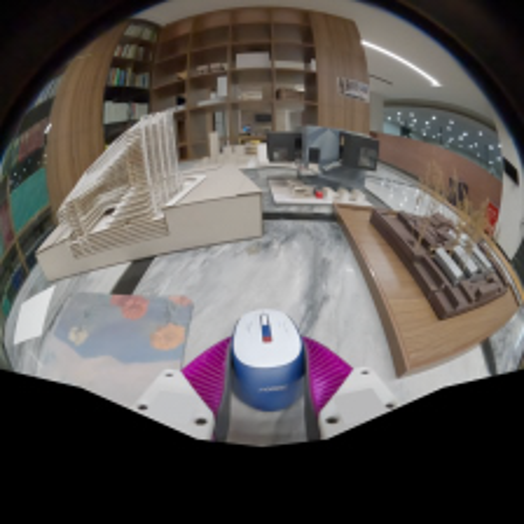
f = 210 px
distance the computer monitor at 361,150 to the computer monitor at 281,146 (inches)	9.2
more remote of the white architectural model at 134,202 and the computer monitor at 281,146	computer monitor
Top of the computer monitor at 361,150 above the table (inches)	8.1
